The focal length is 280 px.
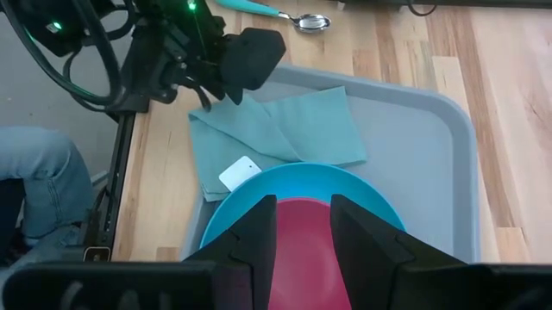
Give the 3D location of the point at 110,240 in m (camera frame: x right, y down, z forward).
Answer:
(-0.206, 0.104, 0.345)

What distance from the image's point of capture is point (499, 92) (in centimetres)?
43.6

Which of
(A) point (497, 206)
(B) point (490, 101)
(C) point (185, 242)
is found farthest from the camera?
(B) point (490, 101)

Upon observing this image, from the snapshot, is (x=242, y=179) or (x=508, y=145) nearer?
(x=242, y=179)

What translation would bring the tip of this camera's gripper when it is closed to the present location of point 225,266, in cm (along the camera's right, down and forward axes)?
(-1.8, -0.3, -7.0)

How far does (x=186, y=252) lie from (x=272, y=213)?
0.928 ft

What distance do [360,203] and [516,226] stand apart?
0.222 metres

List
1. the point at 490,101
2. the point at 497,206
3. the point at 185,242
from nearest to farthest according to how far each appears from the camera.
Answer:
the point at 185,242 → the point at 497,206 → the point at 490,101

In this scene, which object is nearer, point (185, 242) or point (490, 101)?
point (185, 242)

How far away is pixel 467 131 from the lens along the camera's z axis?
397 millimetres

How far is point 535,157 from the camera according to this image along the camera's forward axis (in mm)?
406

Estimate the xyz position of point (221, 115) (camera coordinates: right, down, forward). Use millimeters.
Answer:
(-77, -58, 391)

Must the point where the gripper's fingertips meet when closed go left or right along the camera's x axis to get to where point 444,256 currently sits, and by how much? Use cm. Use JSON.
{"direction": "right", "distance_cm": 2.7}

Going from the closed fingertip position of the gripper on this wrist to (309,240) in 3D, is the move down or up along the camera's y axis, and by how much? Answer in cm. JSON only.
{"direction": "down", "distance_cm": 7.9}

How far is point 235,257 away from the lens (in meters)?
0.060

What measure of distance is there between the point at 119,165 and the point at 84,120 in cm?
107.2

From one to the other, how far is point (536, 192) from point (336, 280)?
12.53 inches

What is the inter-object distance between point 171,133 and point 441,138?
38.8 centimetres

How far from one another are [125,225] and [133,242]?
0.081ft

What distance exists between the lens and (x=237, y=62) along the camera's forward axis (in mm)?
257

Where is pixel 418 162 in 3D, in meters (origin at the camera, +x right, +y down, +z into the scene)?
(0.199, 0.007, 0.391)

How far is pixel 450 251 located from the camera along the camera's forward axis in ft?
1.178

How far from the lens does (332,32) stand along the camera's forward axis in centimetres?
45.6

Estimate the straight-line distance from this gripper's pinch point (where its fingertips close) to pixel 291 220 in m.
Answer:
0.211

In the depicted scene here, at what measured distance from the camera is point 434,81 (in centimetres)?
43.7

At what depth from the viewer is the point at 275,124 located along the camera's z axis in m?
0.388

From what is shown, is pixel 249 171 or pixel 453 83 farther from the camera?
pixel 453 83
